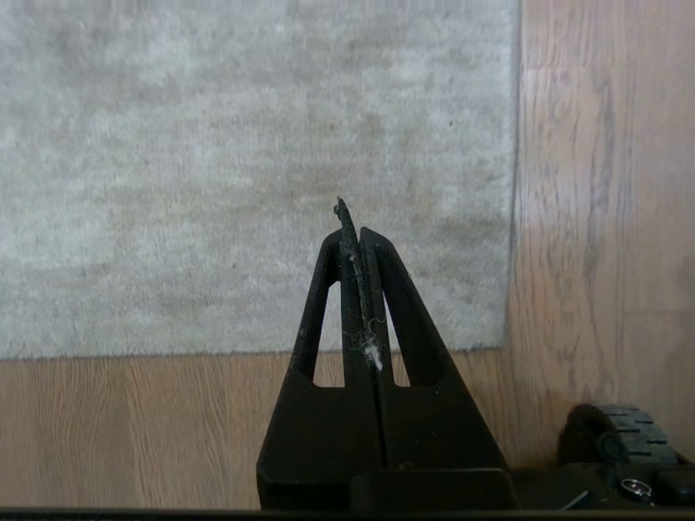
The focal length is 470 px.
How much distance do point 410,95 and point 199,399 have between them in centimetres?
45.9

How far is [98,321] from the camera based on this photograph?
572 millimetres

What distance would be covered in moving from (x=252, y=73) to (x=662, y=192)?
515 millimetres

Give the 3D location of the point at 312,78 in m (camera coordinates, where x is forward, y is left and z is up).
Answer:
(0.552, 0.043, 0.214)

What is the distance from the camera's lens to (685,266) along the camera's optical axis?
606 mm

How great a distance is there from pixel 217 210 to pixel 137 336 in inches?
7.52

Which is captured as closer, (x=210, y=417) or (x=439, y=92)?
(x=439, y=92)

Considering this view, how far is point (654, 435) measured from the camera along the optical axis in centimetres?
51.1

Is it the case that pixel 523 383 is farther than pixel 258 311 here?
Yes

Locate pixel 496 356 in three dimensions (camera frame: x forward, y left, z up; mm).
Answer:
(610, -189, -123)

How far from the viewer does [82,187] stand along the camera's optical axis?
0.552 metres

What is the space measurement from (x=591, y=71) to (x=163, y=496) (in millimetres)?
761

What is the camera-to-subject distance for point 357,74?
0.553 metres

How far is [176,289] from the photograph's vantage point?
22.44 inches

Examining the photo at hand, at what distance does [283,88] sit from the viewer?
1.809 ft

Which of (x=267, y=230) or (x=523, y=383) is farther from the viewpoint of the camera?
(x=523, y=383)

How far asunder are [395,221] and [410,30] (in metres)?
0.220

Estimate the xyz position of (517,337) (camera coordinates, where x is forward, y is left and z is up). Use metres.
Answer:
(0.608, -0.213, -0.098)

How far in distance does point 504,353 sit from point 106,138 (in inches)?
22.03

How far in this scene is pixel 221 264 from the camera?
569 mm

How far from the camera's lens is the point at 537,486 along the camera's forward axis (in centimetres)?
40.5
